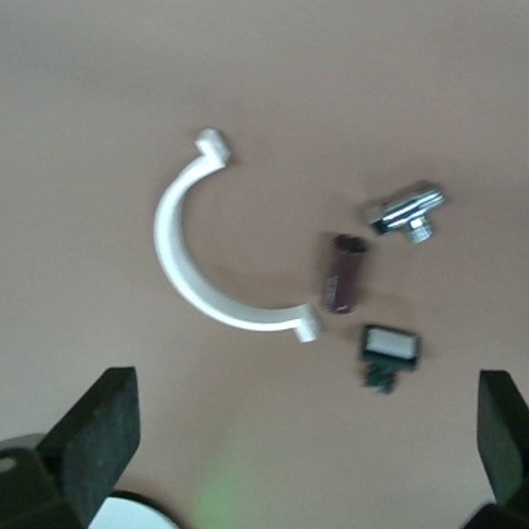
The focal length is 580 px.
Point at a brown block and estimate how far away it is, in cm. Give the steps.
Location: (343, 271)
Opposite edges: (338, 314), (351, 236)
Size in pixels = sqrt((351 - 338)**2 + (314 - 236)**2) = 79 px
Physical size ~ 6.8 cm
Depth = focal length * physical size / size in pixels = 580 * 6.8 / 79 = 49.9 cm
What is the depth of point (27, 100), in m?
0.475
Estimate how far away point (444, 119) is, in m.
0.442
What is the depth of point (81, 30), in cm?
44.8
